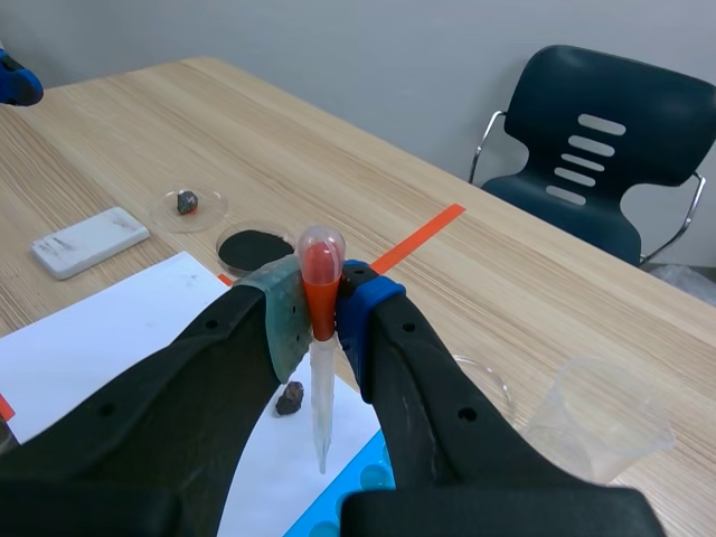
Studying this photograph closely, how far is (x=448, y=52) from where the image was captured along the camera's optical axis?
111.3 cm

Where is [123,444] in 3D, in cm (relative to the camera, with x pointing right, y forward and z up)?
(-3.2, 5.7, -2.4)

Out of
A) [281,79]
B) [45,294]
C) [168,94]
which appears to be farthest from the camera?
[281,79]

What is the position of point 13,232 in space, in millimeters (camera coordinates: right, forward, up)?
(-395, 486, 39)

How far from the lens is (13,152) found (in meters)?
0.594

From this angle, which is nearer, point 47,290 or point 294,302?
point 294,302

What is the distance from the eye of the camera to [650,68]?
0.957 metres

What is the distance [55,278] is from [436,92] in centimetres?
102.6

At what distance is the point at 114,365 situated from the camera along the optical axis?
382 mm

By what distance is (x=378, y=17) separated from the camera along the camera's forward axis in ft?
3.550

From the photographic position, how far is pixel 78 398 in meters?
0.357

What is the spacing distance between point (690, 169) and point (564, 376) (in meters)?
0.912

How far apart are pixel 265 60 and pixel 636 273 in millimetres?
1048

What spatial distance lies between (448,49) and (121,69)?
0.885 meters

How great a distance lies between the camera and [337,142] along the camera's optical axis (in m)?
0.708

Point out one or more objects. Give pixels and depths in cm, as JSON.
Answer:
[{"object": "pipette", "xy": [320, 380], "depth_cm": 13.2}]

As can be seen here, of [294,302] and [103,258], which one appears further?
[103,258]

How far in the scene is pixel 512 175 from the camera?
1236 millimetres
